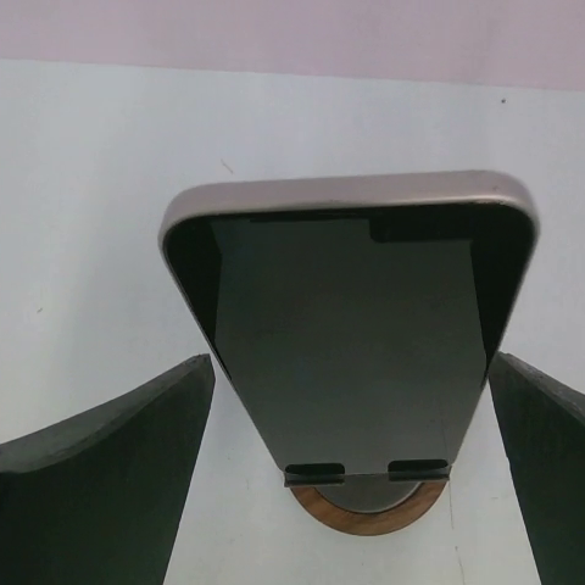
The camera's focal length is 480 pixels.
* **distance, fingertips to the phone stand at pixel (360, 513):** 13cm
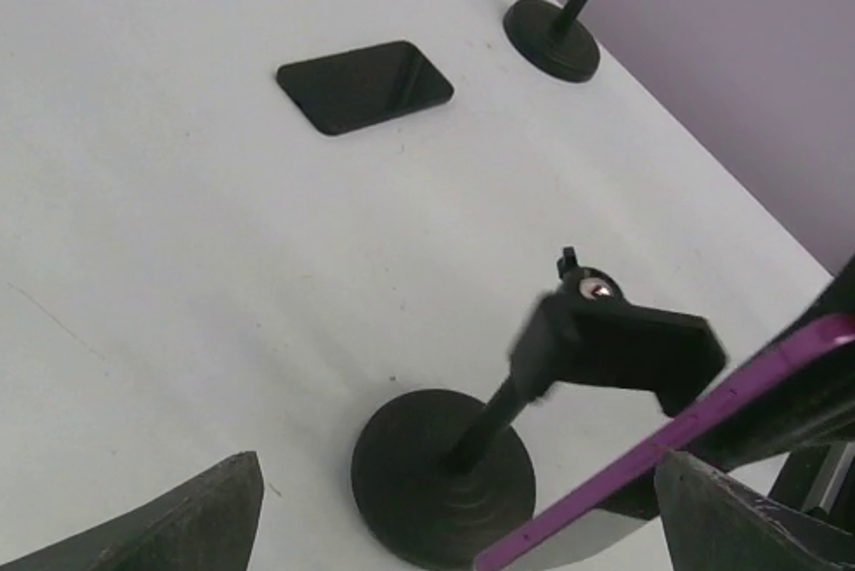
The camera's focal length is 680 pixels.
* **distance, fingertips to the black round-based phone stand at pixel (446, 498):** 24cm
